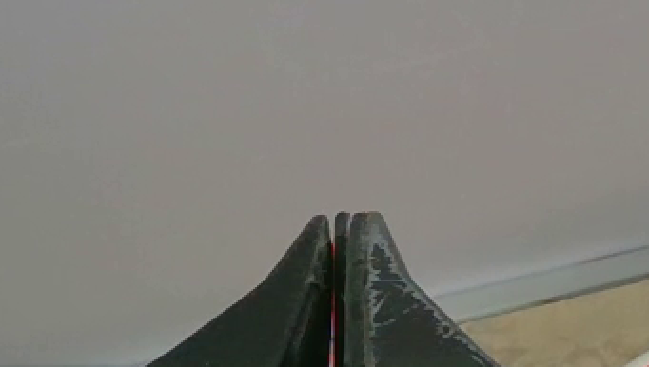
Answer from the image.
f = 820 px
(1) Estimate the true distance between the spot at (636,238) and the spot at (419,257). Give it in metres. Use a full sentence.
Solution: Measured in 3D, the distance from the spot at (636,238) to the spot at (419,257) is 0.167 meters.
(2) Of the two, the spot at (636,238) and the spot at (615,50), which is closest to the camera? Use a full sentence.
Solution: Of the spot at (636,238) and the spot at (615,50), the camera is closer to the spot at (615,50).
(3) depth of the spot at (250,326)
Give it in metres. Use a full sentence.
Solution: The camera is separated from the spot at (250,326) by 0.097 meters.
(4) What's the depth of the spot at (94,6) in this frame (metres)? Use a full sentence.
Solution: Measured from the camera, the spot at (94,6) is 0.369 meters away.
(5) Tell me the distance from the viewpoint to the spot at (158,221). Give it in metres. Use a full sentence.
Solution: The camera is separated from the spot at (158,221) by 0.486 meters.
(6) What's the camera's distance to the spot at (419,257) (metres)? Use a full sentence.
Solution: The depth of the spot at (419,257) is 0.557 meters.
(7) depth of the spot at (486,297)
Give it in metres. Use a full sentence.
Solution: The distance between the lens and the spot at (486,297) is 0.588 meters.
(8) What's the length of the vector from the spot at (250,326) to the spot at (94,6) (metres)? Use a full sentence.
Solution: The real-world distance between the spot at (250,326) and the spot at (94,6) is approximately 0.303 meters.
